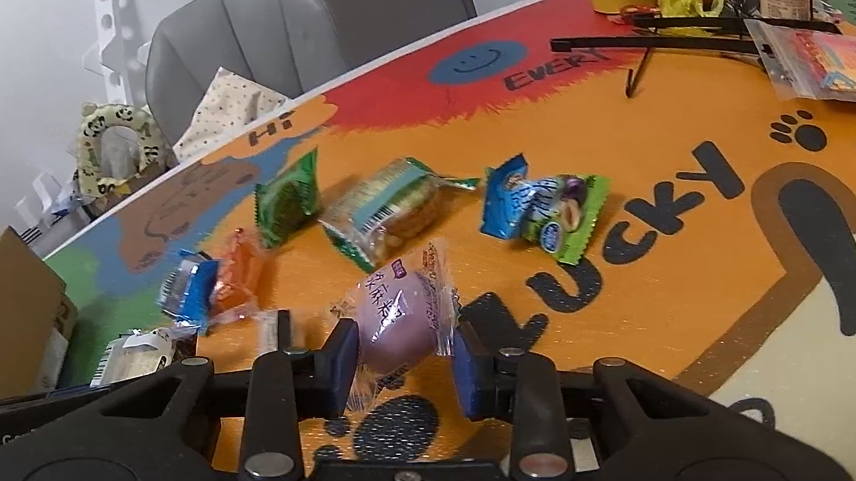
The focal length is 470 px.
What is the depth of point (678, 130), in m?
0.246
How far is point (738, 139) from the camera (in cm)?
22.1
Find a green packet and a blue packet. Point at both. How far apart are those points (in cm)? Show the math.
Green packet: pixel (285, 202), depth ≈ 29.2 cm
Blue packet: pixel (184, 295), depth ≈ 25.5 cm
Difference in the image plane ≈ 7.9 cm
Depth difference = 29.2 − 25.5 = 3.7 cm
Straight-line distance = √(difference in the image plane² + depth difference²) = √(7.9² + 3.7²) = 8.7 cm
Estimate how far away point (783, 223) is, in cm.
16.9
